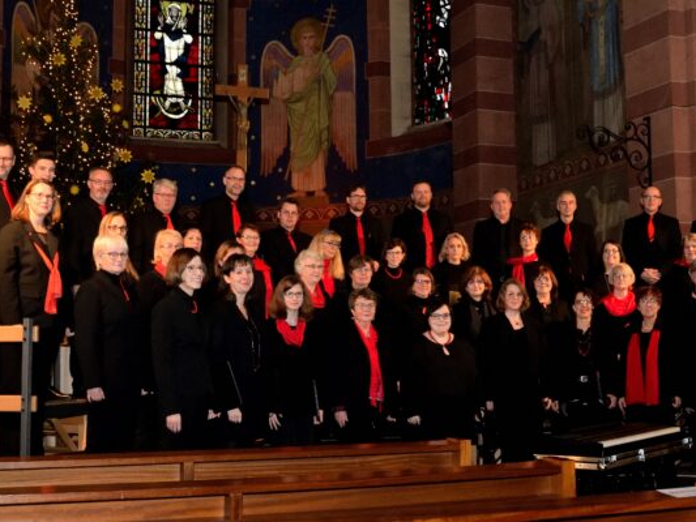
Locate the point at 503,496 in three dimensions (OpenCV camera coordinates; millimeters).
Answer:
(537, 815, 3577)

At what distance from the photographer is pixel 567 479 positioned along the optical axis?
3.62 m

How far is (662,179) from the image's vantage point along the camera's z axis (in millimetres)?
10083

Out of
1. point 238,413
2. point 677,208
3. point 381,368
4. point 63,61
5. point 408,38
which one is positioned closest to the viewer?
point 238,413

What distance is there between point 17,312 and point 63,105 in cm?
716

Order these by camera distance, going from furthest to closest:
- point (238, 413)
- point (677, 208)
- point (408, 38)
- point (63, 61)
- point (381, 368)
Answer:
point (408, 38) > point (63, 61) > point (677, 208) > point (381, 368) > point (238, 413)

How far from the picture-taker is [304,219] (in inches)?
619

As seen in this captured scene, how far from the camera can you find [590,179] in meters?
11.3

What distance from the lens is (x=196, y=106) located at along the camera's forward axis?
16.6m

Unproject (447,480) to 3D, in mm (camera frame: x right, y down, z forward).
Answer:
(333, 738, 3474)

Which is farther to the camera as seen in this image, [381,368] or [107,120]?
[107,120]

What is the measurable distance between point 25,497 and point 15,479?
1030mm

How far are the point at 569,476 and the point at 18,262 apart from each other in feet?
12.0

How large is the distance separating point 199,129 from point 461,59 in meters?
4.72

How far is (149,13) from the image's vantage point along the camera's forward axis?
16.4 metres

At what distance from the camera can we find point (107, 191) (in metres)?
7.60

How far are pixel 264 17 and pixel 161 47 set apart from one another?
5.56ft

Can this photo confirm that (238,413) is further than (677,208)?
No

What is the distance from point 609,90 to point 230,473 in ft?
26.7

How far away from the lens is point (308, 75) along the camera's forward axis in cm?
1627

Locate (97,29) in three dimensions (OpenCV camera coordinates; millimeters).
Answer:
(-3778, -3494, 15736)

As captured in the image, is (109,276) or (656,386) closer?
(109,276)

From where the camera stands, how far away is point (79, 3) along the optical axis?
609 inches
